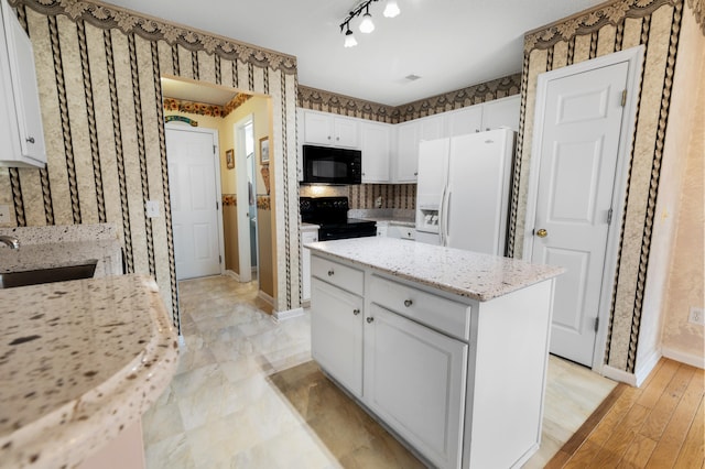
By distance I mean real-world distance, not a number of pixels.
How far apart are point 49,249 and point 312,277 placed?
59.8 inches

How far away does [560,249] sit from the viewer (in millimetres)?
2396

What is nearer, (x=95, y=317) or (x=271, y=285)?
(x=95, y=317)

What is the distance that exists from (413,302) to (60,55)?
2.64 meters

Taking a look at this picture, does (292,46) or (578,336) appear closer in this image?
(578,336)

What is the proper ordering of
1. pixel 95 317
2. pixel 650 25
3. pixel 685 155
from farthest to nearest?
1. pixel 685 155
2. pixel 650 25
3. pixel 95 317

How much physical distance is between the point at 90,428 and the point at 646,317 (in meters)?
2.88

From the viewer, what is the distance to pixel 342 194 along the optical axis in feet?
14.6

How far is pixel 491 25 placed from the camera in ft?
7.75

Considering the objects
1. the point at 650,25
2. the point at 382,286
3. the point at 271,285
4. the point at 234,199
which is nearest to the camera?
the point at 382,286

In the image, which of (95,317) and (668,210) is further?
(668,210)

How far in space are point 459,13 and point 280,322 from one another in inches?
114

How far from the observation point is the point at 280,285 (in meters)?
3.17

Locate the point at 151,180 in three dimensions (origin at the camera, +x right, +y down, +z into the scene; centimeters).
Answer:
(-151, -41, 243)

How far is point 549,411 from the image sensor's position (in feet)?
6.15

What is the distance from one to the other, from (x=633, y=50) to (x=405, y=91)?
2.28 meters

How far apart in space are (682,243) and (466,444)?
244 cm

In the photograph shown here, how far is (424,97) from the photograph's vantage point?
4148mm

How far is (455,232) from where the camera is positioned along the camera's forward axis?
3.13 metres

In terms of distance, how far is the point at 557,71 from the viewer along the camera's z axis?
91.5 inches

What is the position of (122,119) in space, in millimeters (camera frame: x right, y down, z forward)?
(-1625, -814, 2289)

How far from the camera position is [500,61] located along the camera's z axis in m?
2.96

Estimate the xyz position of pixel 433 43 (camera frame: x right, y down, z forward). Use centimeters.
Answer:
(66, -156, 264)
